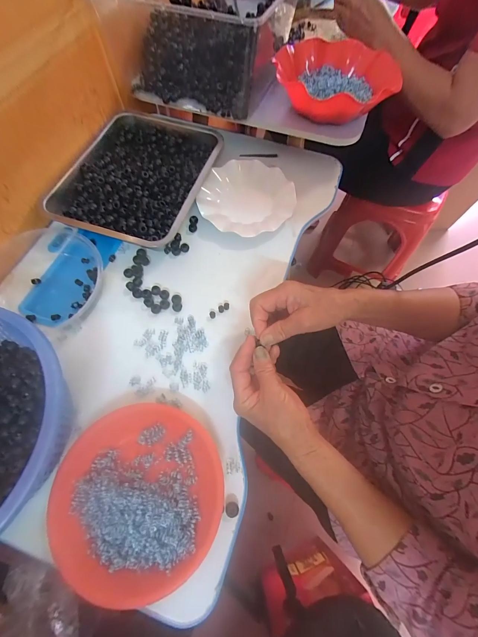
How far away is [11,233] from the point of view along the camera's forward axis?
0.446 metres

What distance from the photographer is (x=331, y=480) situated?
0.301 metres

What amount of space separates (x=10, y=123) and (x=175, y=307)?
0.351m

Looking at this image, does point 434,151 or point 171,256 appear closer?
point 171,256

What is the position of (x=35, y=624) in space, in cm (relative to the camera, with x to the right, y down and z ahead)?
(-22.5, 33.9, 30.2)

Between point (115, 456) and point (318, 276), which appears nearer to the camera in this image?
point (115, 456)

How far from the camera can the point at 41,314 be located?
16.90 inches

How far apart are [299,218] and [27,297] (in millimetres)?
493

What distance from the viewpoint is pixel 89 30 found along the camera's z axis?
46.0 centimetres

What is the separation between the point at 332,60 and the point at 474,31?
26.4 centimetres

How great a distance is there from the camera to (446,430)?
0.287 metres

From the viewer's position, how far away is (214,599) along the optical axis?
30.1 centimetres

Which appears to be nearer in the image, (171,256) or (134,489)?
(134,489)

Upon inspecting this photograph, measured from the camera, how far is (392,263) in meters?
0.981

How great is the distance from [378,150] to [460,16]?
0.242 meters

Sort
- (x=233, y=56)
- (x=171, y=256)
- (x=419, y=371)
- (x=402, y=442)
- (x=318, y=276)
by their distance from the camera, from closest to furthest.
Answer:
(x=402, y=442), (x=419, y=371), (x=171, y=256), (x=233, y=56), (x=318, y=276)

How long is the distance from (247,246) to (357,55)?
471mm

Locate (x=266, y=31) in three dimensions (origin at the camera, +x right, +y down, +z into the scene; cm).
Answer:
(5.4, -56.4, 53.6)

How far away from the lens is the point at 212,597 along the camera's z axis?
0.990 ft

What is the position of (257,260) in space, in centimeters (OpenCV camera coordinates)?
(3.2, -10.2, 48.2)

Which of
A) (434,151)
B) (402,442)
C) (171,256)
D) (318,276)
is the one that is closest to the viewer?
(402,442)

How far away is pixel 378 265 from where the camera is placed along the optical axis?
1373mm

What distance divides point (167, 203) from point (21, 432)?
405mm
